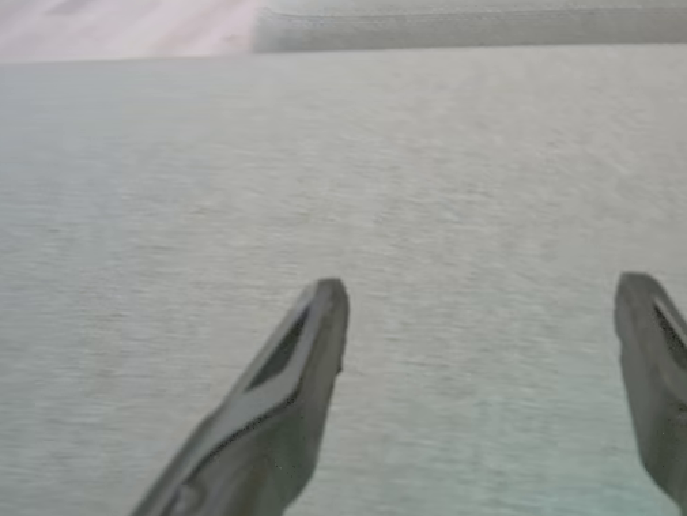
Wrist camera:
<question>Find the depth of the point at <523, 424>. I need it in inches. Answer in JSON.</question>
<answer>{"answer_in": 6.0}</answer>
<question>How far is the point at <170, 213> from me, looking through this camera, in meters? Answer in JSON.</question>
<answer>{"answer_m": 0.245}</answer>
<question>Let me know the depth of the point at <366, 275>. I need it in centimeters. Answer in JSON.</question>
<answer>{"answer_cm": 20.0}</answer>
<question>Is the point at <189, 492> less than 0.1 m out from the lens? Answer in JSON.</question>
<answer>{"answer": true}</answer>
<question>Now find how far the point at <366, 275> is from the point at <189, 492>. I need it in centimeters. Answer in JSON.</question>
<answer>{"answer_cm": 12.9}</answer>
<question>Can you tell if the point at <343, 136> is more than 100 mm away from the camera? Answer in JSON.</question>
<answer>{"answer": true}</answer>
